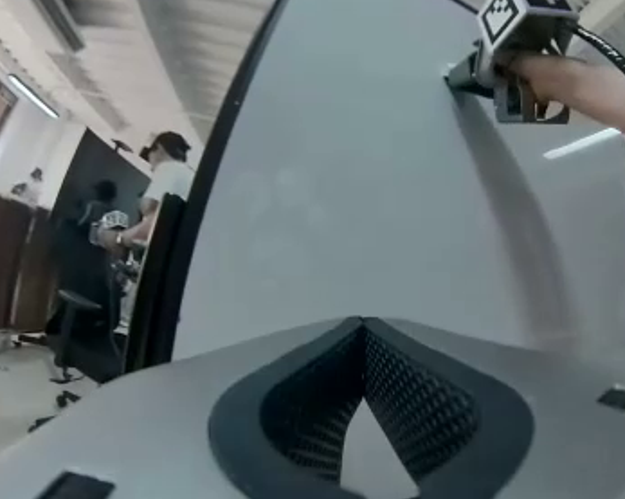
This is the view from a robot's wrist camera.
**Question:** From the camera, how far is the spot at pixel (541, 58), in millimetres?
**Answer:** About 162 mm

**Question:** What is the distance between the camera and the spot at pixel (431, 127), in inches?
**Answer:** About 12.5 in

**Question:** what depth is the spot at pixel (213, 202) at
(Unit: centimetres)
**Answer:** About 24.8 cm

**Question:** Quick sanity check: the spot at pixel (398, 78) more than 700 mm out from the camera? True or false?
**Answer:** False

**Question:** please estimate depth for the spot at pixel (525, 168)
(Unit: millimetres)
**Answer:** About 356 mm

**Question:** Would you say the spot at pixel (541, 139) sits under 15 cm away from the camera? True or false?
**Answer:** False

